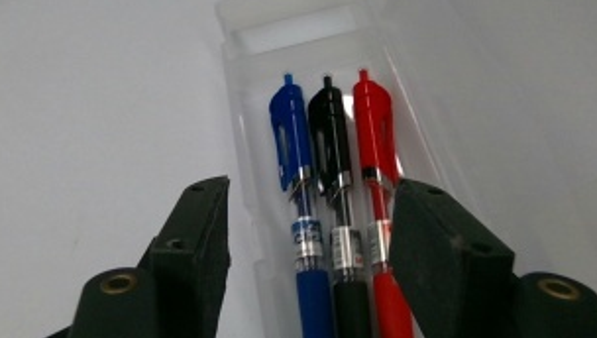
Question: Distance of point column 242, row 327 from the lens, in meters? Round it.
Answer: 0.16 m

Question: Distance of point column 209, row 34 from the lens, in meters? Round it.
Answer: 0.23 m

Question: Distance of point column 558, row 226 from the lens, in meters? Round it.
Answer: 0.14 m

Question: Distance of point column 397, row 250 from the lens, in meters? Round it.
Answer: 0.10 m

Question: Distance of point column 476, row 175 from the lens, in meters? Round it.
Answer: 0.17 m

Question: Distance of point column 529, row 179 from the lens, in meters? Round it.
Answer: 0.16 m

